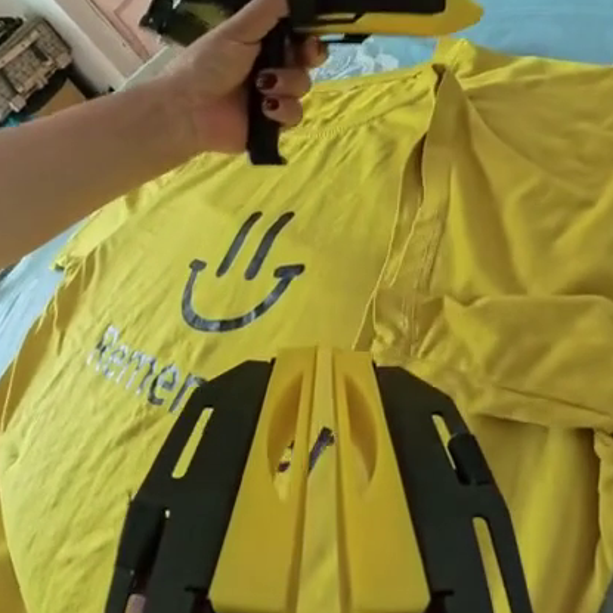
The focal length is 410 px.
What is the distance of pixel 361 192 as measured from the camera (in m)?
0.326

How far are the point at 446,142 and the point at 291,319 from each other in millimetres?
186

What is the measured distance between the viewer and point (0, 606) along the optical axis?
24.6 centimetres

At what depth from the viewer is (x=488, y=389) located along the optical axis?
18.0 centimetres

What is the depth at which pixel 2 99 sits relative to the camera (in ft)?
5.138

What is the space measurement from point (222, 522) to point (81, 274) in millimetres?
539

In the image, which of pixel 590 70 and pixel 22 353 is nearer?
pixel 590 70

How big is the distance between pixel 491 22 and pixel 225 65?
390 millimetres

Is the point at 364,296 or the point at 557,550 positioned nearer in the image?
the point at 557,550

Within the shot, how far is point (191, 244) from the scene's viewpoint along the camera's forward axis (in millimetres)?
412

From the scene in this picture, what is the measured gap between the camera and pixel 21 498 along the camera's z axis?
1.061 feet

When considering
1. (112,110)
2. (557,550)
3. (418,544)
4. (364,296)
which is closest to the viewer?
(418,544)

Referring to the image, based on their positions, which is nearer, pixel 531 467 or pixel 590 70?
pixel 531 467

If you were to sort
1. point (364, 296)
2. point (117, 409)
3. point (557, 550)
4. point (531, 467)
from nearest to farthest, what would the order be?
point (557, 550), point (531, 467), point (364, 296), point (117, 409)

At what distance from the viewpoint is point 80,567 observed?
24.1cm

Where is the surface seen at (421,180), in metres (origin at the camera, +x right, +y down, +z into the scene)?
(0.085, -0.096, 0.299)

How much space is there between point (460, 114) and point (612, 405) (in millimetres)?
264

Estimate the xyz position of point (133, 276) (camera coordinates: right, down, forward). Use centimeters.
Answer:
(-19.3, -3.6, 44.2)

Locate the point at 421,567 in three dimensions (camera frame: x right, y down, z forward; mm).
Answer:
(19, 43, 58)

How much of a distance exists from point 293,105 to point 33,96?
7.271 ft

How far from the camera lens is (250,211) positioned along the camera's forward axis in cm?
38.9

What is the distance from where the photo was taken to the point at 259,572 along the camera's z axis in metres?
0.058

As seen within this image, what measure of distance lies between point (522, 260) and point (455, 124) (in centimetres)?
15.7
